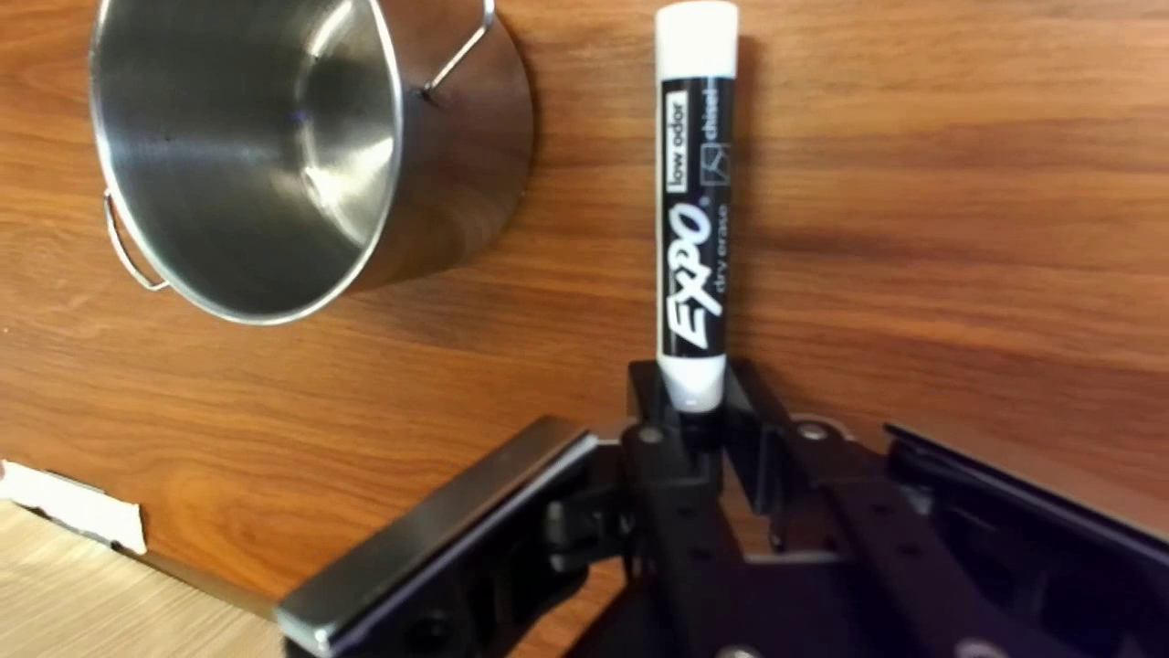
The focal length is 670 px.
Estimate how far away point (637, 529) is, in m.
0.113
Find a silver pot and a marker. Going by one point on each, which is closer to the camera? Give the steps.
Silver pot: pixel (314, 122), depth ≈ 22.7 cm
Marker: pixel (691, 298), depth ≈ 15.1 cm
Comparison: 15.1 < 22.7
Answer: marker
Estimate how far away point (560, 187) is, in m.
0.200
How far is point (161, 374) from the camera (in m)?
0.295
